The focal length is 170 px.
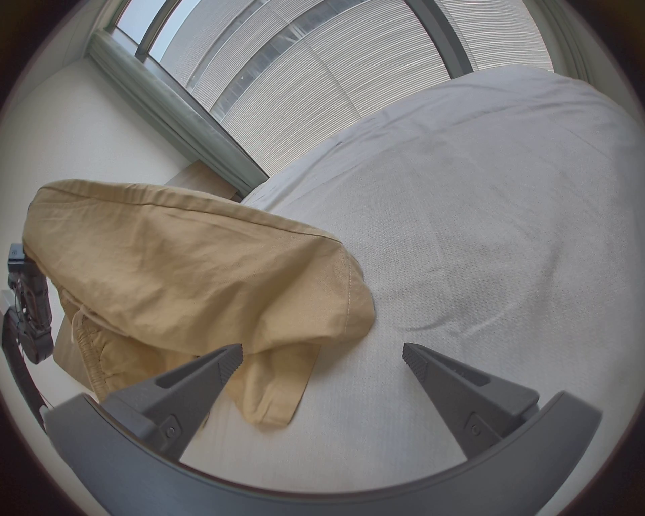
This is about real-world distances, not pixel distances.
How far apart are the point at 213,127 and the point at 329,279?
4.435ft

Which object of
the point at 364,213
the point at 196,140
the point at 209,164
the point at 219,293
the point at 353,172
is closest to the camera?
the point at 219,293

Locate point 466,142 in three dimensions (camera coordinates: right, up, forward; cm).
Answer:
(19.4, 15.5, 16.3)

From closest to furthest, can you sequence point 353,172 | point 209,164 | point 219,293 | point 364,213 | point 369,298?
point 219,293 < point 369,298 < point 364,213 < point 353,172 < point 209,164

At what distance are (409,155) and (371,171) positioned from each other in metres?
0.068

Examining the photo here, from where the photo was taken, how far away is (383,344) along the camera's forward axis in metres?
0.106

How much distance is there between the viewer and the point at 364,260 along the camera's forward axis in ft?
0.530

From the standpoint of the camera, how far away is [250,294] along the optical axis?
0.367 feet

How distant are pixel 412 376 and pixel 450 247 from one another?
0.093 metres

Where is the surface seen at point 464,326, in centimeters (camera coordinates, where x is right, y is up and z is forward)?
(8.2, -3.9, 7.9)

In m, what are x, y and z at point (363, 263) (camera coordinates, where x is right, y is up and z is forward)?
(0.039, -0.004, 0.160)

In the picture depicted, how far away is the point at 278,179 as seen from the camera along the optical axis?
32.09 inches

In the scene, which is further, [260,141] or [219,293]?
[260,141]

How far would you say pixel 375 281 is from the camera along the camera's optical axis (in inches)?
5.53

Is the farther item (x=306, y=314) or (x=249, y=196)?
(x=249, y=196)

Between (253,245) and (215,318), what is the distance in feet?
0.194

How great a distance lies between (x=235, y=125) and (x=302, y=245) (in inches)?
53.46

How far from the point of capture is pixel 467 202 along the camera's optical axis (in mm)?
123

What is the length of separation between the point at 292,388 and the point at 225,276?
0.101m

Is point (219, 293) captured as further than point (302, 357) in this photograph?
No

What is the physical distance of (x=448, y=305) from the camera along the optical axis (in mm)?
92

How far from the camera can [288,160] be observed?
1.090 meters

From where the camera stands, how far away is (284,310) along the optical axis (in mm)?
119
